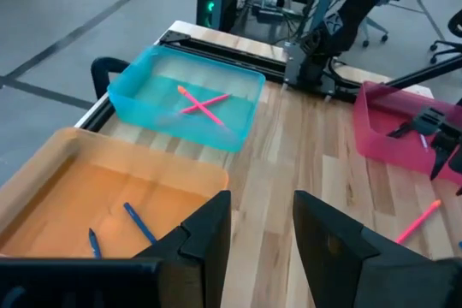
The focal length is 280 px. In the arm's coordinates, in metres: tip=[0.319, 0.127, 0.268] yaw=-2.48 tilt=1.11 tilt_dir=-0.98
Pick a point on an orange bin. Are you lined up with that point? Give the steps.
Orange bin: pixel (90, 172)
Going straight down, the gripper lands: below the image
Offset right in the image ≈ -0.209 m
Offset up in the image ≈ 0.216 m
Image right, in the arm's axes = (cos(yaw), sin(yaw)) = (cos(-2.48), sin(-2.48)) = (-0.789, -0.614)
Image up, in the arm's axes = (-sin(yaw), cos(yaw)) = (0.614, -0.789)
Move = offset right · image right + offset up · image up = -0.209 · (-0.789, -0.614) + 0.216 · (0.614, -0.789) = (0.298, -0.042) m
Target = tip + move = (0.319, 0.127) + (0.298, -0.042) = (0.617, 0.085) m
Length of the move = √(0.298² + (-0.042)²) = 0.301 m
Lined up (within 0.02 m)? 0.301 ≥ 0.02, so no
